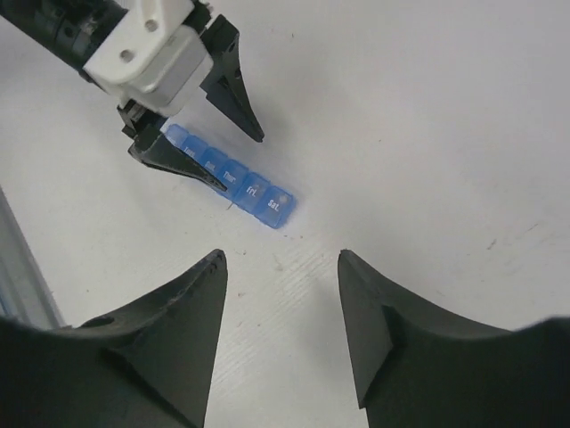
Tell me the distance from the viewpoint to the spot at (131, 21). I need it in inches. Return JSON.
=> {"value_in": 7.0}
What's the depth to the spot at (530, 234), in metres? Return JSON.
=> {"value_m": 0.326}
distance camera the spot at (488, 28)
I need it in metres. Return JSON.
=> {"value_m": 0.379}
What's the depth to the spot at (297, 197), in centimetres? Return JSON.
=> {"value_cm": 37.3}
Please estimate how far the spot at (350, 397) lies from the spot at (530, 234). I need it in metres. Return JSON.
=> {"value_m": 0.230}
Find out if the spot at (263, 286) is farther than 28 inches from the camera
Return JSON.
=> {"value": false}
